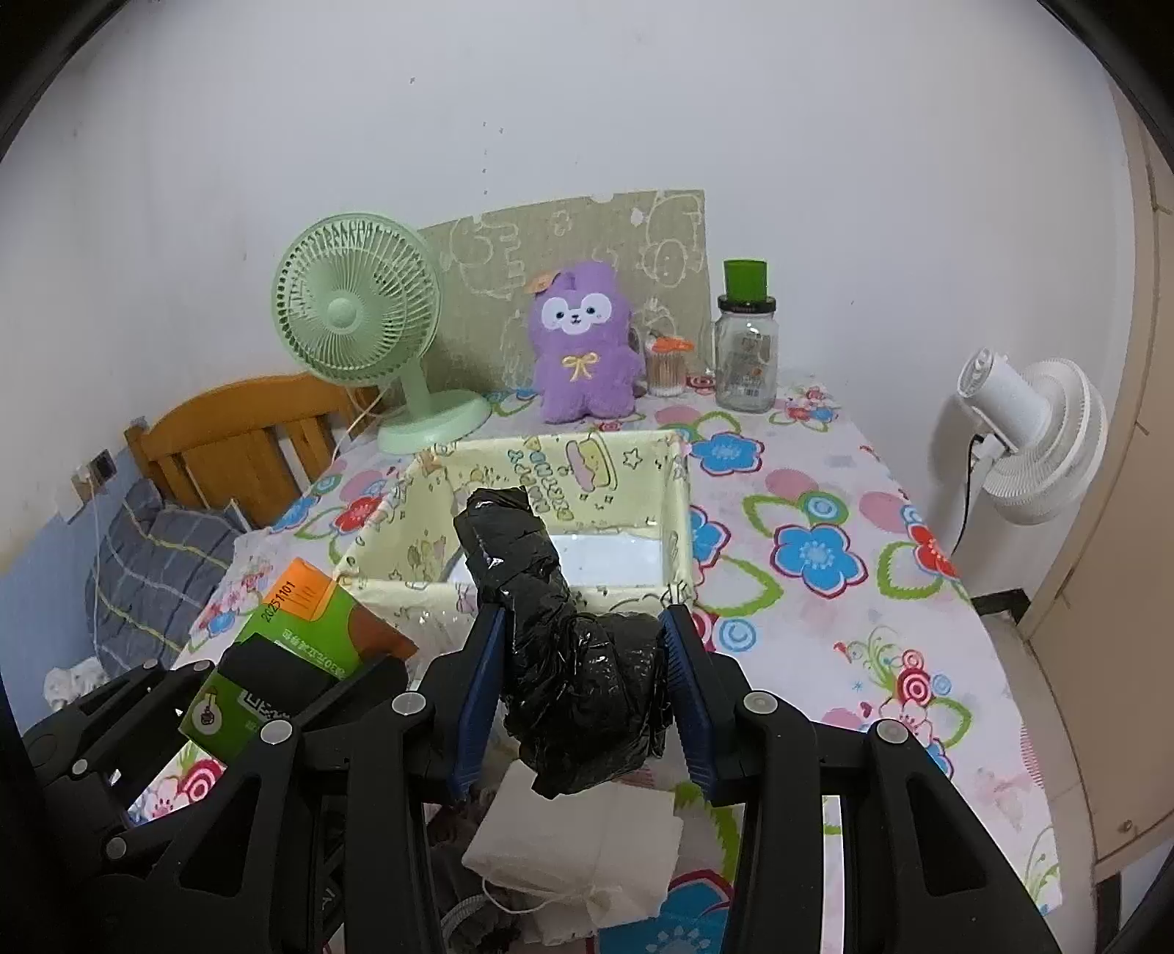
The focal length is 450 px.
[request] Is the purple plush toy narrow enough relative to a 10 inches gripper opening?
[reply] Yes.
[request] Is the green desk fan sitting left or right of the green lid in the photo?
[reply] Left.
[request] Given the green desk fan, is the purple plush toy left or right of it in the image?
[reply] Right.
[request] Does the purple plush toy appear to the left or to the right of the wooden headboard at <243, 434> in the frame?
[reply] Right.
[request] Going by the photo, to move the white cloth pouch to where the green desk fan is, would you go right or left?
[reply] Left.
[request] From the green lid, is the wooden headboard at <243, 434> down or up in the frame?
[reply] Down.
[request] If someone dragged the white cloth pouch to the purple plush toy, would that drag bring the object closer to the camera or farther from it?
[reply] Farther.
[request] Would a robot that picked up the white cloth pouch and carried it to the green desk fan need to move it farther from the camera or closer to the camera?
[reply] Farther.
